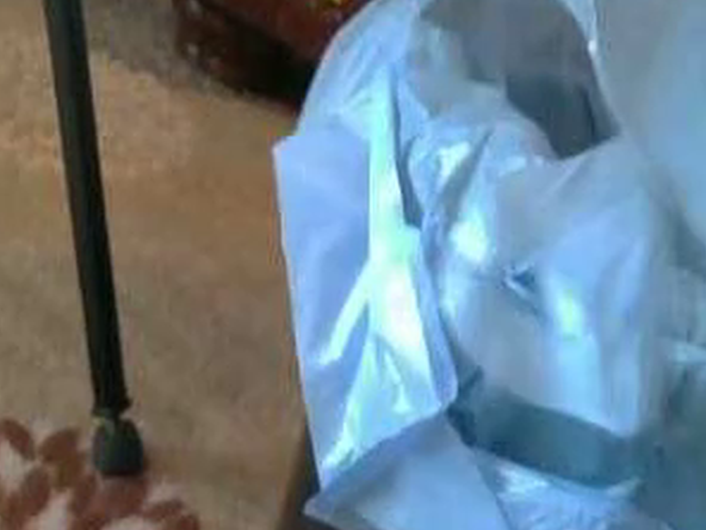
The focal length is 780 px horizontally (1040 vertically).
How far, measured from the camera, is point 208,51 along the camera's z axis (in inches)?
43.45

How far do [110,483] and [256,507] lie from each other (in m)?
0.094

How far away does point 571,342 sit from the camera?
0.211m

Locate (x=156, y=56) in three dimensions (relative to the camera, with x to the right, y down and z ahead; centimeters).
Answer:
(-27.9, -21.9, 110.2)

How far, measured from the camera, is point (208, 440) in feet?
1.748

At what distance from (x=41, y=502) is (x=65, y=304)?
18.5 centimetres

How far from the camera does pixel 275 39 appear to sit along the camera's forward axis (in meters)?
1.035

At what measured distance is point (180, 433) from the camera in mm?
529

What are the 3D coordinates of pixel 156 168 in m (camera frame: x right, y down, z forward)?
(-0.212, -0.077, 0.834)

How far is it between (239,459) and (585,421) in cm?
35.7

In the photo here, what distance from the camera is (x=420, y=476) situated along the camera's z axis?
8.48 inches

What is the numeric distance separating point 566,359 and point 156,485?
13.35 inches

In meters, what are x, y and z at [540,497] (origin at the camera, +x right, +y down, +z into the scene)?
(0.051, 0.048, 0.213)

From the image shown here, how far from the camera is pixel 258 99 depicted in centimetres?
110.2

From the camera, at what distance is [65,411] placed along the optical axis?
1.655ft

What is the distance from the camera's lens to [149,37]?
3.773ft

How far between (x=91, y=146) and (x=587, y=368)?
332 millimetres
